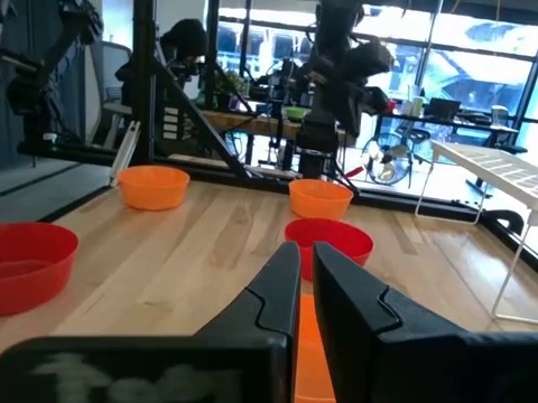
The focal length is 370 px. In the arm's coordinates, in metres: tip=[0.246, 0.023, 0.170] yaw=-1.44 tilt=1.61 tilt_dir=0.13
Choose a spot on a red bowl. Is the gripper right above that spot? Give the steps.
Red bowl: pixel (0, 268)
Going straight down, the gripper lands: below the picture
Offset right in the picture ≈ -0.294 m
Offset up in the picture ≈ 0.246 m
Picture right, in the arm's axes = (cos(yaw), sin(yaw)) = (cos(-1.44), sin(-1.44)) = (0.130, -0.991)
Picture up, in the arm's axes = (-sin(yaw), cos(yaw)) = (0.991, 0.130)
Move = offset right × picture right + offset up × picture up = -0.294 × (0.130, -0.991) + 0.246 × (0.991, 0.130) = (0.206, 0.323) m
Target = tip + move = (0.246, 0.023) + (0.206, 0.323) = (0.452, 0.346) m
Distance to move = √(0.206² + 0.323²) = 0.383 m
Lined up (within 0.02 m)? 0.383 ≥ 0.02, so no
